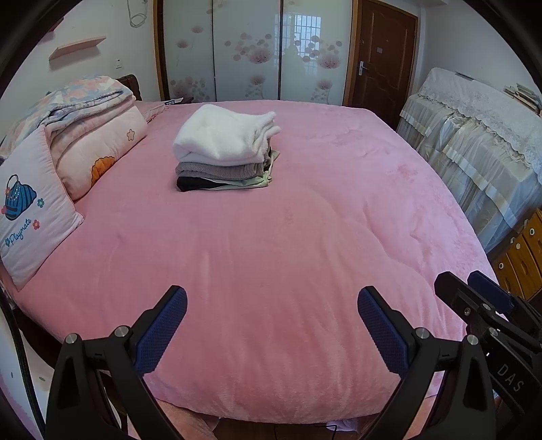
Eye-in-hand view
(1) What's the additional depth of the surface at x=192, y=69 compared with the surface at x=247, y=191? Reply in plain English.
Solution: Just about 1120 mm.
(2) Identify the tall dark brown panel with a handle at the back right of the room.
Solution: It is a closed wooden door.
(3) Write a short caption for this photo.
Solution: A robot's-eye view of a bedroom with a large pink-covered bed and a stack of folded fabric on top.
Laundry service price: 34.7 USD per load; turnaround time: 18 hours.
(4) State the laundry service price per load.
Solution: 34.7 USD
(5) Compute the depth of the spot near x=247, y=51 in camera coordinates. Reply in plain English.
Solution: Looks like 1542 mm.
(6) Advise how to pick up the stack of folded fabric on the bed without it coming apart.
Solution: Support it from underneath, keeping it level.
